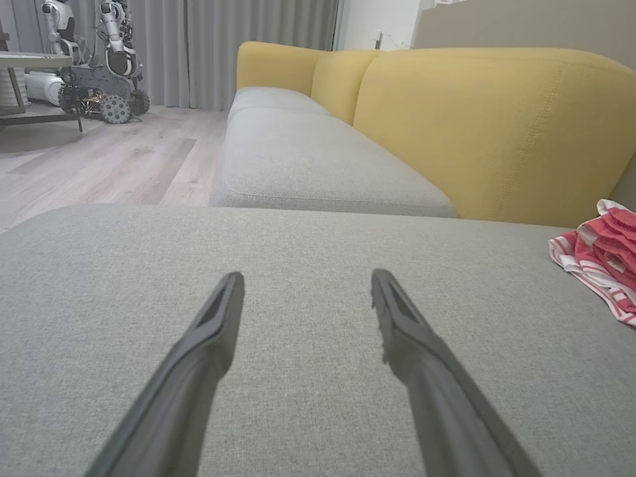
the spot at [83, 48] camera depth (centimetres) = 273
the spot at [57, 128] camera range (centimetres) = 205
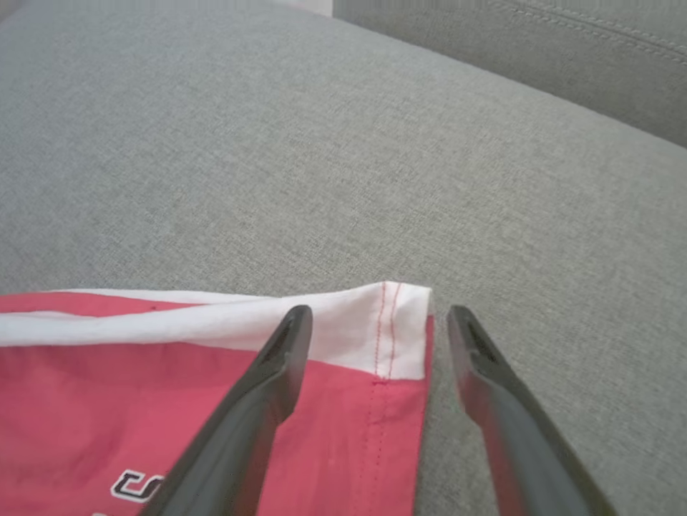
the spot at [587, 448] camera depth (centimetres) = 11
the spot at [265, 210] camera range (centimetres) = 17
